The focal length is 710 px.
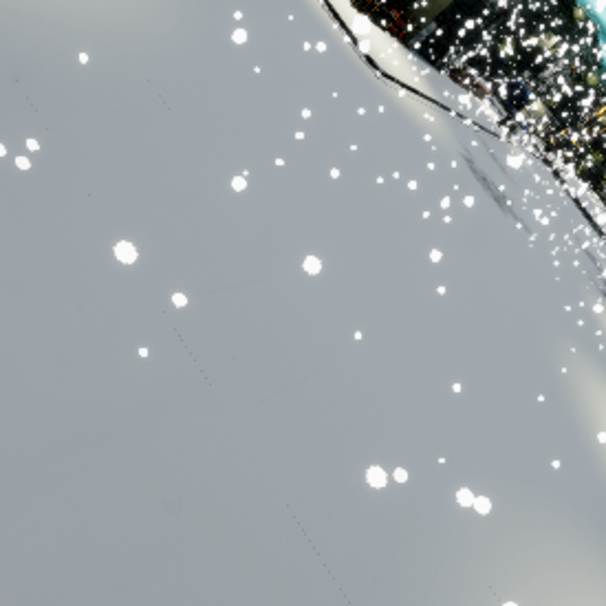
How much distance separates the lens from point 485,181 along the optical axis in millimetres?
33706

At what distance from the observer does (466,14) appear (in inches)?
1647

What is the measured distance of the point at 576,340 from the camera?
26.6m

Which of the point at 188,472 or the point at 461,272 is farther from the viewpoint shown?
the point at 461,272

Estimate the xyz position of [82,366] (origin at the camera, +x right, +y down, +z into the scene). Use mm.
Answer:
(-1882, 545, 5920)

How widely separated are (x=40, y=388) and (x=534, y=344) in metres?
17.4

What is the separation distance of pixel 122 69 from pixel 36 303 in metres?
5.30

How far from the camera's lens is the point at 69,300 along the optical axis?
6279 millimetres

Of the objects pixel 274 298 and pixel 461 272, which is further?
pixel 461 272

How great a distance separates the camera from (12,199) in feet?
21.3

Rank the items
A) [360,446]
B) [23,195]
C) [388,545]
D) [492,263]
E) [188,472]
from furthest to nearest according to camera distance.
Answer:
1. [492,263]
2. [360,446]
3. [388,545]
4. [23,195]
5. [188,472]

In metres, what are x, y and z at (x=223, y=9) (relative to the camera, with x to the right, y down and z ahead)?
(-1.84, -6.68, 16.09)

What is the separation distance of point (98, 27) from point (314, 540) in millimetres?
7811

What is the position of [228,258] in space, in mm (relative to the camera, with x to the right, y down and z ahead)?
(-986, -568, 9113)

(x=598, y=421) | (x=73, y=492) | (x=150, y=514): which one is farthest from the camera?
(x=598, y=421)

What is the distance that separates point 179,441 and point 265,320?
9.41 ft

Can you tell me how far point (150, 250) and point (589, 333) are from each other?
2636cm

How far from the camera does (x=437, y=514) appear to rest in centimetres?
942

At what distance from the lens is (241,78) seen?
1408 centimetres

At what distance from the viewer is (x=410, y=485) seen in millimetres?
9335

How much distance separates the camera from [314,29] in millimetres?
23106

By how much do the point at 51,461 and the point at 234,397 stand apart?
2.55 m

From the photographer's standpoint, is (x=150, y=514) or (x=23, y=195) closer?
(x=150, y=514)
